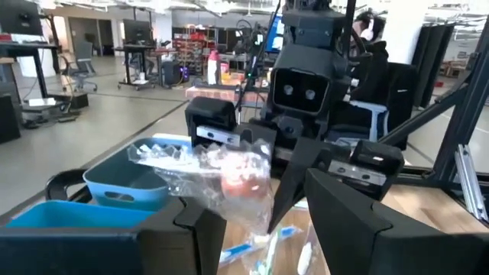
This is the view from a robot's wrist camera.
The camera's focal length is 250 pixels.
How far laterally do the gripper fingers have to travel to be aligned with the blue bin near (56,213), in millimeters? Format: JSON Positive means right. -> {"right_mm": -274}
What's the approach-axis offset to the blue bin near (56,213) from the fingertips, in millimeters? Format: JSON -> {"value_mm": 188}
